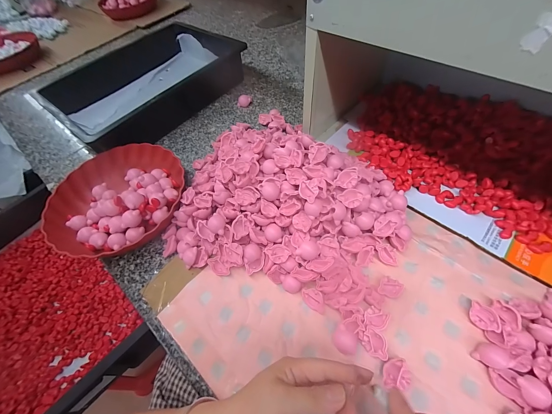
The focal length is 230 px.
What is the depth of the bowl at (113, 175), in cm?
44.3
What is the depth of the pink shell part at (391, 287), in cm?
32.9
